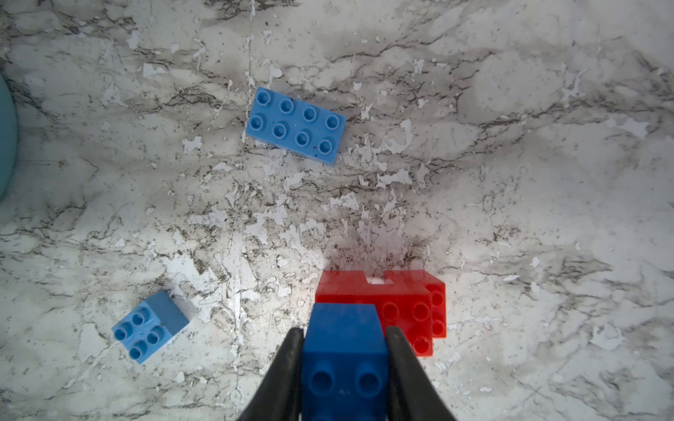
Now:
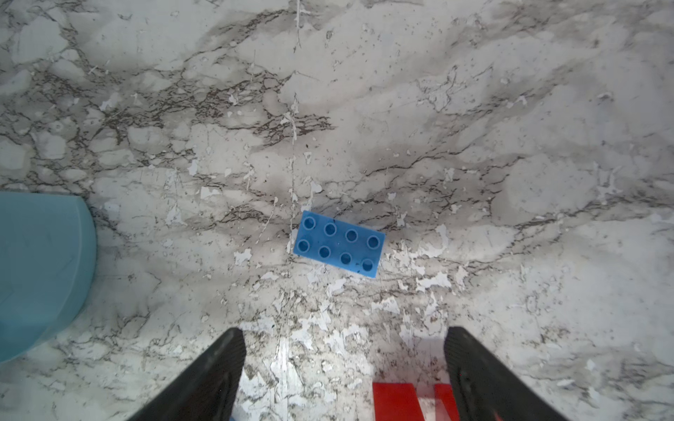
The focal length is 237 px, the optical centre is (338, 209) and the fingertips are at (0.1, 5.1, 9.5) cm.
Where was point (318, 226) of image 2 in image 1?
[273, 103]
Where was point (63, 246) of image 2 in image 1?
out of view
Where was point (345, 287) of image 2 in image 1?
[303, 181]
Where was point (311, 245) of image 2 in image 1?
[265, 123]
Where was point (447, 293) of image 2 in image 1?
[407, 190]
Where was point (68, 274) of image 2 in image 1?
out of view
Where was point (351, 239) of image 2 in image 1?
[308, 118]
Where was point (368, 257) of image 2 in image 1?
[326, 138]
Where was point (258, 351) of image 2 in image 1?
[209, 245]
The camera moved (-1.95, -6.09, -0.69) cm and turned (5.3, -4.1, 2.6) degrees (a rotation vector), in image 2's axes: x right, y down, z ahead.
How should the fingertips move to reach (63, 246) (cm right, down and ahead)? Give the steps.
Same point in image 1: out of view, so can't triangulate
Depth by eye ≈ 19.4 cm
Right of the camera ≈ -22.7 cm
Down from the camera ≈ 2.9 cm
From the fingertips = (right, down, depth) − fingertips = (-22.7, 2.9, 19.4) − (0.1, 5.1, 9.5) = (-22.8, -2.2, 9.9) cm
Is that point where the fingertips would close? no
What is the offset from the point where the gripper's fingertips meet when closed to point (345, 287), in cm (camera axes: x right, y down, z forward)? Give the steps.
Same point in image 1: (303, 181)
Lens distortion: small, but non-square pixels can throw off triangulation
Depth by eye ≈ 19.1 cm
Right of the camera ≈ 0.5 cm
Down from the camera ≈ 5.8 cm
From the fingertips = (right, down, depth) − fingertips = (0.5, 5.8, 19.1) − (0.1, 5.1, 9.5) = (0.4, 0.7, 9.6) cm
Is that point where the fingertips would close? no
